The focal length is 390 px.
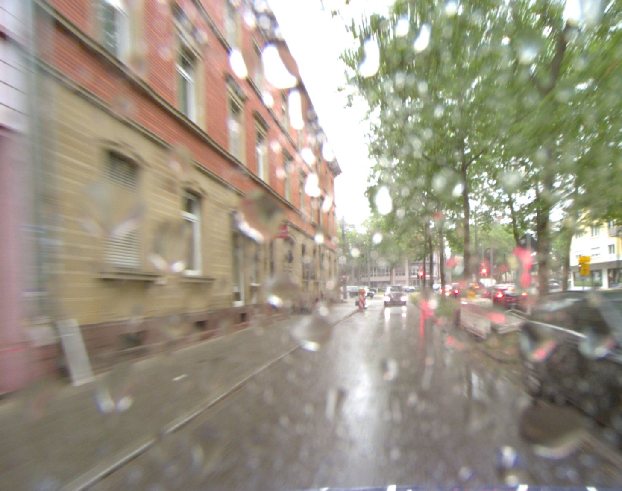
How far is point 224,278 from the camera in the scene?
40.0ft

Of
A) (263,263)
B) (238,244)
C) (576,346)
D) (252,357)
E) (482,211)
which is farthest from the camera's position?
(482,211)

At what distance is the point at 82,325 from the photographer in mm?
6987

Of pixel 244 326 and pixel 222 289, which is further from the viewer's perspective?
pixel 244 326

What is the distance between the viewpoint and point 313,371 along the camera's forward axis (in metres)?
7.80

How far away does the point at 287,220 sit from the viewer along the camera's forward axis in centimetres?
1947

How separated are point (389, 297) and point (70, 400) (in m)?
27.5

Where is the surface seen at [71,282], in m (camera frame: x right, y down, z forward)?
(-3.53, 0.62, 6.87)

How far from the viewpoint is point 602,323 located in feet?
10.5

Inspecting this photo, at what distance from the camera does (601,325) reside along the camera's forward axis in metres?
3.27

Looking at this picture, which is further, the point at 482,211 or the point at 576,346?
the point at 482,211

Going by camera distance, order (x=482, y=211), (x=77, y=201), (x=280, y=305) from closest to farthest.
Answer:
1. (x=77, y=201)
2. (x=280, y=305)
3. (x=482, y=211)

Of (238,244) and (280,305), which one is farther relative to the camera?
(280,305)

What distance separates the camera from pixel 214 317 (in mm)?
11255

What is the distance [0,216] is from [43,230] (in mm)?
498

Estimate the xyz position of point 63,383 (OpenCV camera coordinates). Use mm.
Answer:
(-3490, 2055, 6373)

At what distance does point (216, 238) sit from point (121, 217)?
363 centimetres

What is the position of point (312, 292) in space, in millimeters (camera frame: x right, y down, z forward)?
(348, 2941, 24105)

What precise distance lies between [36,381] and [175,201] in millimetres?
5020

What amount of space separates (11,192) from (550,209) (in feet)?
28.2

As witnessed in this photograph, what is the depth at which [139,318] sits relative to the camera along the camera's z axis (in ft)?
27.6

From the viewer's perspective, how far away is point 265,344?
11.0m

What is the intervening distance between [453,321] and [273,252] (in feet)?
27.4
